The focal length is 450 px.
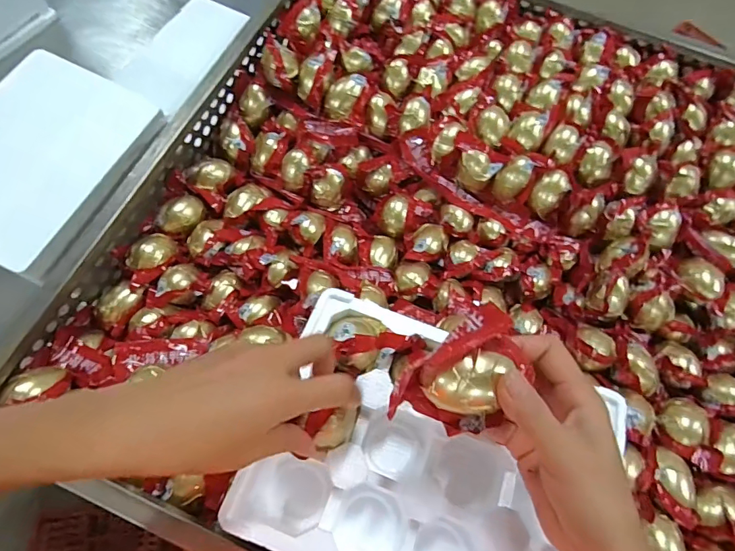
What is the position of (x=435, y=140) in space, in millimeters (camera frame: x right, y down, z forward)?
(90, -178, 589)

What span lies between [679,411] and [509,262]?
23.8 cm

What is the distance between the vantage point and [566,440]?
0.817 ft

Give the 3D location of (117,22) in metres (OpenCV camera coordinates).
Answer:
(-0.537, -0.542, 0.955)

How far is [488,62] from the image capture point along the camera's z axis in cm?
62.8

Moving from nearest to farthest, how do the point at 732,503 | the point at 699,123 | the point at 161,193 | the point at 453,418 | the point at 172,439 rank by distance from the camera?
the point at 172,439, the point at 453,418, the point at 732,503, the point at 161,193, the point at 699,123

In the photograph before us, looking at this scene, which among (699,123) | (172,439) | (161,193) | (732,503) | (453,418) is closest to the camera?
(172,439)

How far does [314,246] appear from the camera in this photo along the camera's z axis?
56.4cm

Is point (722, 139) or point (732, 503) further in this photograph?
point (722, 139)

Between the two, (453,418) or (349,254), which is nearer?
(453,418)

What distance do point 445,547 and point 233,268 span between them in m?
0.37

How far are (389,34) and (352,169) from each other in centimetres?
21.9

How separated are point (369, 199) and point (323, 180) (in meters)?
0.08

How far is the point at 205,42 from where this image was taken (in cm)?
76.6

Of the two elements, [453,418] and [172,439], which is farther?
[453,418]

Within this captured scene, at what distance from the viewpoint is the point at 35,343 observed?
46.8 centimetres

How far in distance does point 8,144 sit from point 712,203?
936mm

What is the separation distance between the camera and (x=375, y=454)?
1.275ft

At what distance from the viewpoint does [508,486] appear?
0.34m

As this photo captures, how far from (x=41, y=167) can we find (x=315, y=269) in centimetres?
45.4

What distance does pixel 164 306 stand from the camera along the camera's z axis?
53.1cm

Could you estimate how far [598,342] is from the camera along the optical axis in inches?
19.07

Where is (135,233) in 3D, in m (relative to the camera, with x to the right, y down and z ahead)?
(-0.285, -0.051, 0.547)
